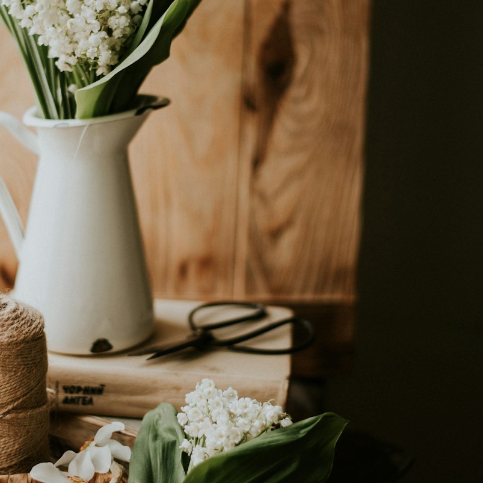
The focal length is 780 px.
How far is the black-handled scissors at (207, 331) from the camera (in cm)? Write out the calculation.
Opposite edges: (127, 353), (309, 345)
Physical size across the line of sight ≈ 21.4 cm
Apparent size = sqrt((309 - 127)^2 + (353 - 345)^2) = 182 px
Depth = focal length * physical size / apparent size = 780 * 21.4 / 182 = 91.7 cm
